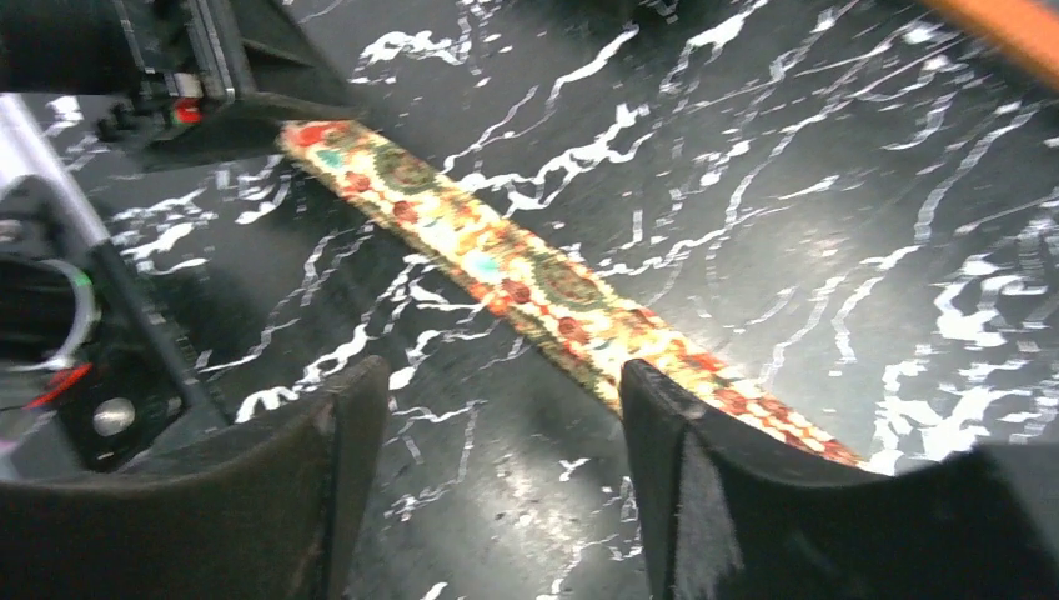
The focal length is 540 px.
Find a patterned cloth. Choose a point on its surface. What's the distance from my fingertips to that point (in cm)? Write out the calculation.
Where the fingertips would meet: at (501, 369), depth ≈ 14.9 cm
Patterned cloth: at (590, 328), depth ≈ 26.8 cm
Ahead = object depth - fingertip depth = 26.8 - 14.9 = 11.9 cm
Right of the fingertips ≈ 3.7 cm
Down from the fingertips ≈ -0.7 cm
Straight-line distance = sqrt(ahead^2 + right^2 + down^2) = sqrt(11.9^2 + 3.7^2 + (-0.7)^2) = 12.5 cm
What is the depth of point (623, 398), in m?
0.142
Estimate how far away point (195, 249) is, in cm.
32.4
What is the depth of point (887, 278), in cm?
26.0
